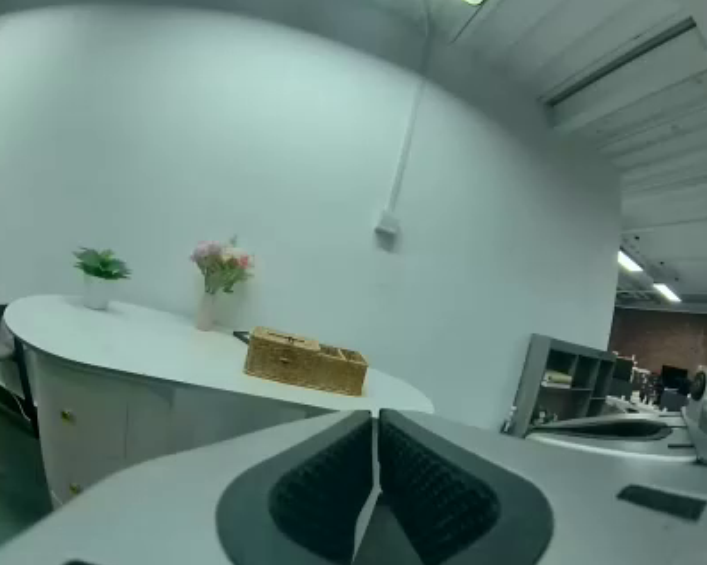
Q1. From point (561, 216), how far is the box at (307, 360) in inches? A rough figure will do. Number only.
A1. 75

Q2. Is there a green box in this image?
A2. No

